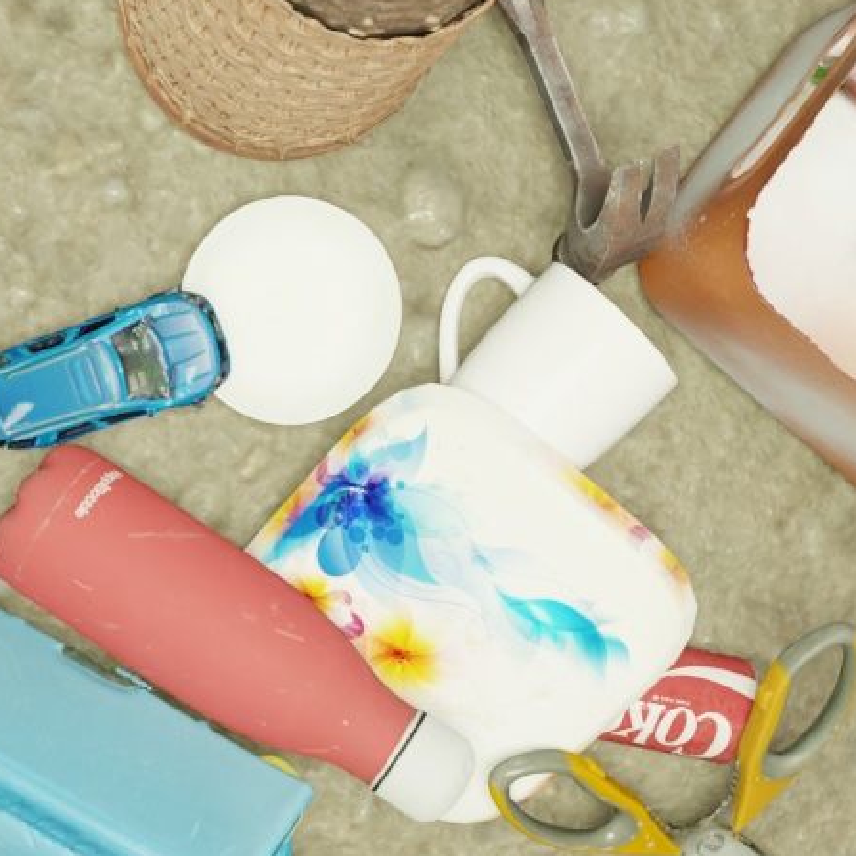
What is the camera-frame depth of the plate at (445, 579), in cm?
82.0
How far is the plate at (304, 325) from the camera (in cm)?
82.5
